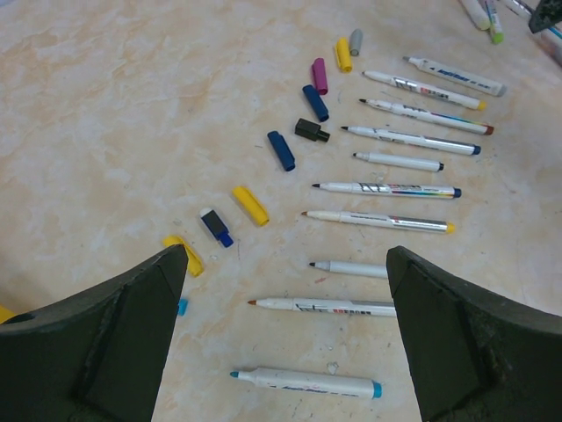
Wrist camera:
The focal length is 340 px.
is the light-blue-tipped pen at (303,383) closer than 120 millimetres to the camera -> no
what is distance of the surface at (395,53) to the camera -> 386 millimetres
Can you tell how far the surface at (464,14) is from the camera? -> 413 millimetres
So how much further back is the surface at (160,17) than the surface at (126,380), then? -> 308 millimetres
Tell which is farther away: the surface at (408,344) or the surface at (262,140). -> the surface at (262,140)
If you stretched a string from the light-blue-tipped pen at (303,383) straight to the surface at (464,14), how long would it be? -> 449 millimetres
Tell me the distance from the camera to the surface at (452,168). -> 330 millimetres
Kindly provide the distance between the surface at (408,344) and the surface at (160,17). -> 439 millimetres
